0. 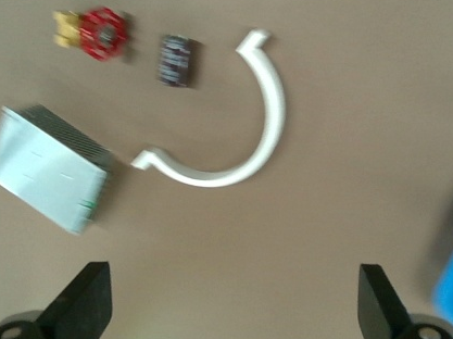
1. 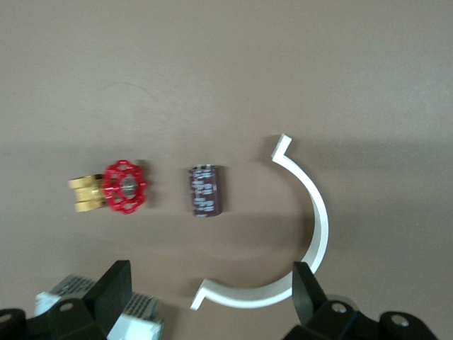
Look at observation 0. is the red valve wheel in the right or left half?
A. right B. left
B
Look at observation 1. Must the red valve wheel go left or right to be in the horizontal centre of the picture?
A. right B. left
A
